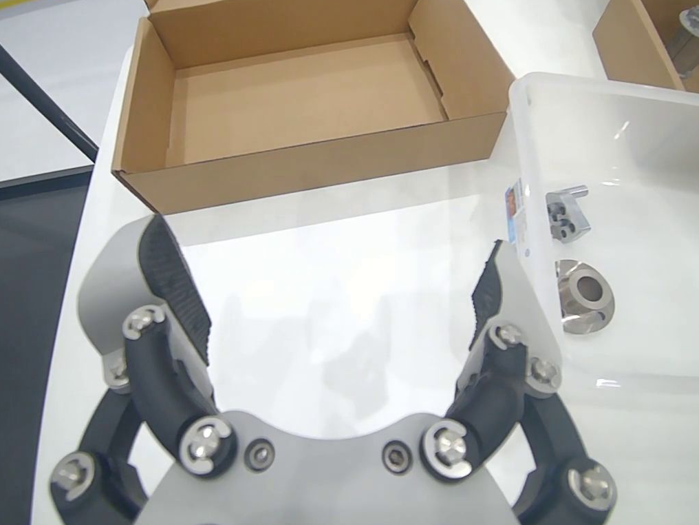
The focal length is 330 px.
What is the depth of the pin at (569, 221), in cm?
26.7
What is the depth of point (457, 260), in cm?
26.3
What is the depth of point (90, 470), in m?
0.067
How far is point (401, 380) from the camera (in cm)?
22.8
